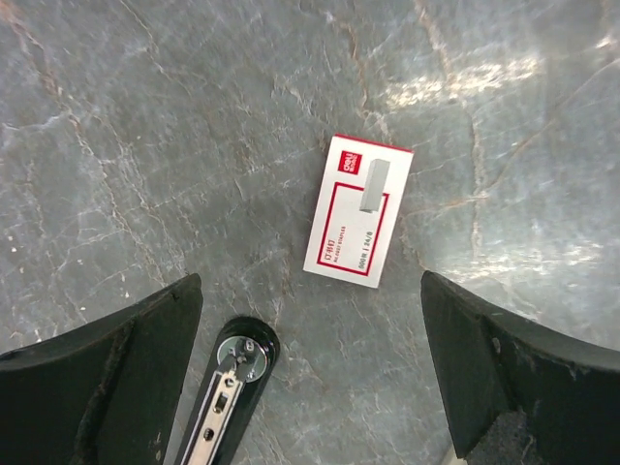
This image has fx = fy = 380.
Tell me: the staples near (358,210) or the point at (297,450), which is nearer the camera?
the staples near (358,210)
At what distance from the camera does the tabletop near (145,145) appear?
0.206 meters
Tell me the distance from the viewpoint to the point at (422,351).
0.207 meters
camera to the point at (149,62) distance pls
0.196 meters
Determine whether the point at (567,72) is positioned at a distance of less than 0.069 meters from the camera. True or false?
false
How far does the point at (169,169) lie from the point of view of this shot?
0.207 meters
what depth is the point at (331,188) at
0.186 meters
How far do you reckon the point at (331,188) is from the staples near (358,210)?
0.017 meters
